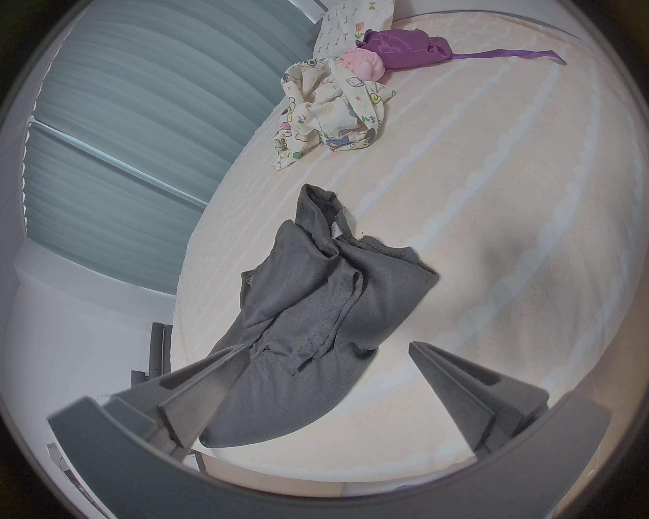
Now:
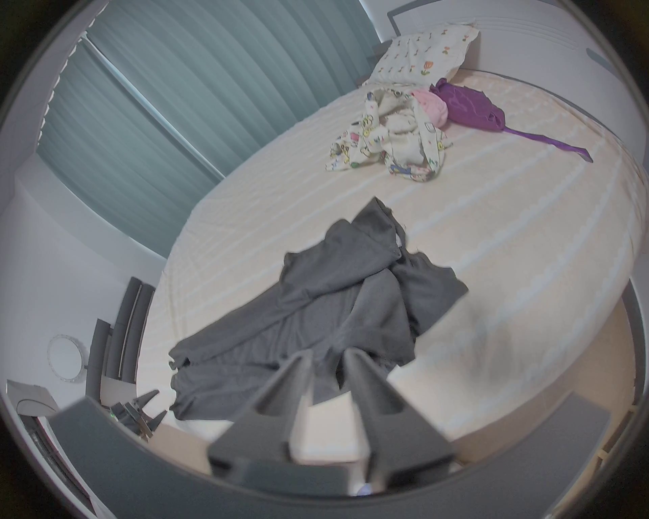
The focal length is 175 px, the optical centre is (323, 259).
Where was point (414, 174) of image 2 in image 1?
[354, 142]
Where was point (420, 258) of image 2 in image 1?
[368, 244]
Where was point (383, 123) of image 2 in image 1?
[311, 99]
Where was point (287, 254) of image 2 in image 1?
[243, 275]
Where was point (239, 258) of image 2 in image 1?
[220, 285]
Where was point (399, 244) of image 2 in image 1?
[336, 235]
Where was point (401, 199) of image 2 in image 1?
[344, 176]
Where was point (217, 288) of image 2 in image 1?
[209, 318]
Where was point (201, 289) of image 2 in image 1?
[200, 322]
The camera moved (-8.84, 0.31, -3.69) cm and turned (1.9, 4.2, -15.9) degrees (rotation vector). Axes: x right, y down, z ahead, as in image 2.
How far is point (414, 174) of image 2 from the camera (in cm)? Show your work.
Match in image 1: (354, 142)
Lens distortion: too large to triangulate
Estimated depth: about 27.1 cm
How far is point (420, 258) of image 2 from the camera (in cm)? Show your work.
Match in image 1: (368, 244)
Lens distortion: too large to triangulate
Estimated depth: about 19.8 cm
